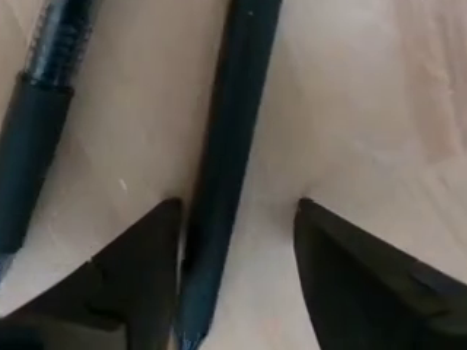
The dark pen at pixel <41, 98>: left or right of the hand? left
depth from camera for the dark pen at pixel <41, 98>
No need to be exact. Don't use digits. three inches
